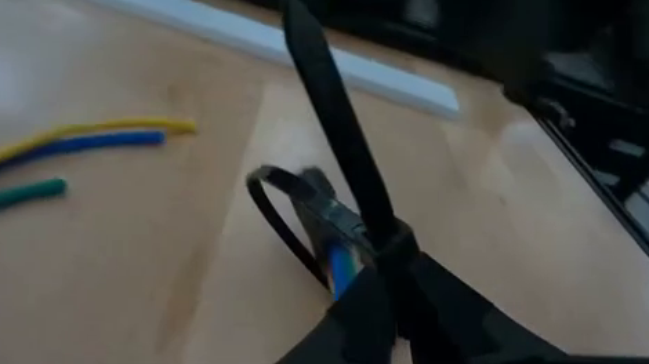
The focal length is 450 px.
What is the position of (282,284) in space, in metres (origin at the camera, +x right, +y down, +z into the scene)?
(-0.015, 0.037, 0.162)

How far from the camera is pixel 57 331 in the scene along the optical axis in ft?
0.411

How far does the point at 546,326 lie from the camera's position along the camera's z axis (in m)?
0.182

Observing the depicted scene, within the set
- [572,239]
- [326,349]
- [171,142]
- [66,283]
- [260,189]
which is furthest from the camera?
[572,239]

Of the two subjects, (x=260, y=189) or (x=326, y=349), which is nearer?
(x=326, y=349)

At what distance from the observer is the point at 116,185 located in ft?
0.593

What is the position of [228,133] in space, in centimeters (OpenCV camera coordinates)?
(-5.0, -2.5, 23.8)

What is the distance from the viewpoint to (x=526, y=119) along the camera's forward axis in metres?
0.415

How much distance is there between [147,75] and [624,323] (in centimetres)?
28.4

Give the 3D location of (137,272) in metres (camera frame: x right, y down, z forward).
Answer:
(-0.061, 0.030, 0.149)

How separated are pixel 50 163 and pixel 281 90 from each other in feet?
0.506

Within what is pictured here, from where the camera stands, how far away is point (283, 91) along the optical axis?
0.990 feet

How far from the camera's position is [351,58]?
386 mm

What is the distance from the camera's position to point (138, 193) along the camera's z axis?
18.0cm

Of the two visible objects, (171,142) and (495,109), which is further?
(495,109)

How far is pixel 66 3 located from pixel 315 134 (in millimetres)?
200

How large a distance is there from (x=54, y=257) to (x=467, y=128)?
28.9cm

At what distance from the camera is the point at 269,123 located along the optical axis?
0.260m

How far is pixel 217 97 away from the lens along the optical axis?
268 mm

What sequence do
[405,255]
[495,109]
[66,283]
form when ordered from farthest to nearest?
[495,109] → [66,283] → [405,255]

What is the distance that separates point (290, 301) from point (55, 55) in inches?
7.81

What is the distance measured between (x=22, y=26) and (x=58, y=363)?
23.0cm

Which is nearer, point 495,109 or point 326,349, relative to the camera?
point 326,349
